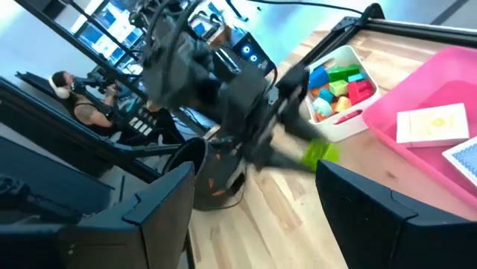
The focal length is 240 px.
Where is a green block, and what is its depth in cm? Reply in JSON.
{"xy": [322, 150], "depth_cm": 26.9}
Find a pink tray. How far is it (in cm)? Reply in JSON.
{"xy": [441, 84], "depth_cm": 43.9}
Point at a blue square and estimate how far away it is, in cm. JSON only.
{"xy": [318, 75], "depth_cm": 58.2}
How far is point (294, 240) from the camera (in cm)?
45.3
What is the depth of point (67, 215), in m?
2.74
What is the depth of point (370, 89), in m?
0.47
